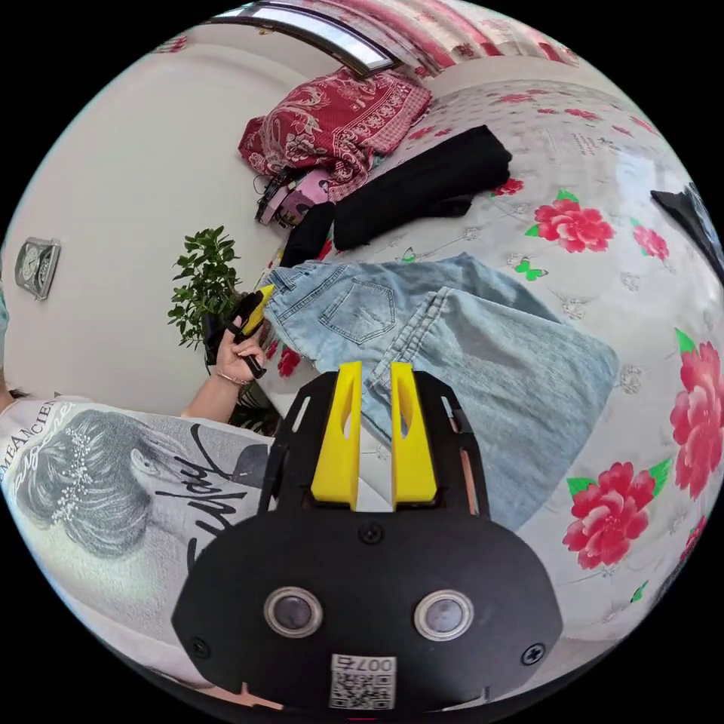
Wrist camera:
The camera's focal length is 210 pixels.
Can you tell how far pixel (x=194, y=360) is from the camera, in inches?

Estimated at 45.0 inches.

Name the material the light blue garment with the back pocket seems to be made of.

Denim

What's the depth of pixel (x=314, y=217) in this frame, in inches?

33.8 inches or so.

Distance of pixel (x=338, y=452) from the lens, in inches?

Around 2.8 inches.

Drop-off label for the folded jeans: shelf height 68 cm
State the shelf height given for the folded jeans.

68 cm

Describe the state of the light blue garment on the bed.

It is partly folded, with one leg laid over the other part.

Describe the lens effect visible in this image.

The image has strong fisheye distortion inside a circular frame with black corners.

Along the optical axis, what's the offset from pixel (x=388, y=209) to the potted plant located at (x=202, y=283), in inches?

Roughly 7.8 inches.

